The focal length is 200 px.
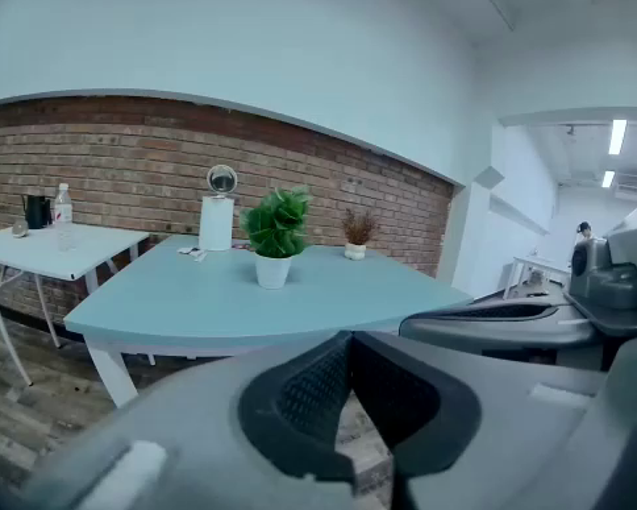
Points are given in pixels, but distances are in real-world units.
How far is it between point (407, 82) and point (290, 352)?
1.583 metres

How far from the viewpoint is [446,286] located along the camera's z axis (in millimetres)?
729

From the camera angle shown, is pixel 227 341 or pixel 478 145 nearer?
pixel 227 341

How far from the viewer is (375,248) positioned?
1365mm

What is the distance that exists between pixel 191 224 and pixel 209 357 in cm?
81.7

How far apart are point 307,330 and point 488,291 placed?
124.51 inches

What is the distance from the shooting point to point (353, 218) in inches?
37.10

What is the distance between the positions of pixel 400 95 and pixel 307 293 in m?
1.316

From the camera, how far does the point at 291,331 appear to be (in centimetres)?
38.7

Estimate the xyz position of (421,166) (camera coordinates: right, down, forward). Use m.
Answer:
(0.723, -0.624, 1.201)

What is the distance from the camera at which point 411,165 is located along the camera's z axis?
1221 millimetres

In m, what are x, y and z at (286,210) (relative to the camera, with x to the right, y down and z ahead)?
(-0.080, -0.108, 0.478)

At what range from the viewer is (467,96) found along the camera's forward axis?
3.773 ft

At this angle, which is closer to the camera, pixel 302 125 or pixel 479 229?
pixel 302 125

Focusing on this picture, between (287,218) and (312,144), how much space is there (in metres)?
0.755

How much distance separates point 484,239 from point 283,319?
253.3 cm

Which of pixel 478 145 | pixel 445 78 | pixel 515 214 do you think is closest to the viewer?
pixel 445 78

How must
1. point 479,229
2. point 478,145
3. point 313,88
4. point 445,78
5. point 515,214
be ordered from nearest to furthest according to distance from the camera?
point 313,88
point 445,78
point 478,145
point 479,229
point 515,214

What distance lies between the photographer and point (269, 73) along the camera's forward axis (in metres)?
0.726

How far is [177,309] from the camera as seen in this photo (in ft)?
1.246

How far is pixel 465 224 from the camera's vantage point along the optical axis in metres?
1.416

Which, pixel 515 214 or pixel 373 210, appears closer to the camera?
pixel 373 210

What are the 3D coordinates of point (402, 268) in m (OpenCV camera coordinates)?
(0.417, 0.071, 0.941)
